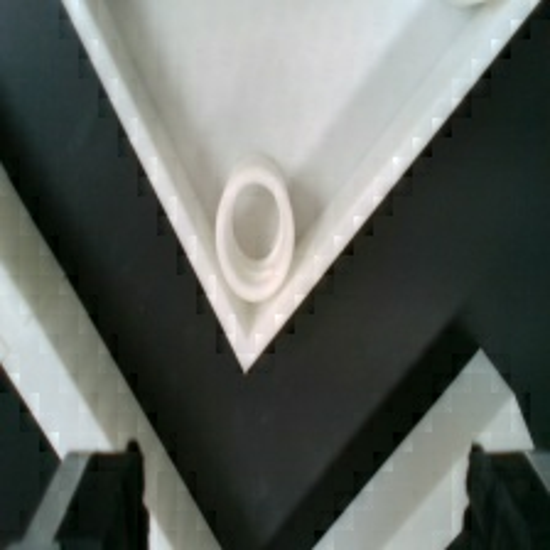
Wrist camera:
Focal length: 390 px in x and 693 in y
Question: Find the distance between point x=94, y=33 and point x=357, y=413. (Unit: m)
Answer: 0.156 m

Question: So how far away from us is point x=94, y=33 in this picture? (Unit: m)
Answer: 0.143 m

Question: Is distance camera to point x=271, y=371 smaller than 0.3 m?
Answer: yep

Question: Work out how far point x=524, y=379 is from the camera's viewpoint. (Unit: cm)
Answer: 20.6 cm

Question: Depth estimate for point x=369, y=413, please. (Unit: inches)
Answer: 8.1 in

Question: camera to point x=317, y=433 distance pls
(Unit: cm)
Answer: 20.7 cm

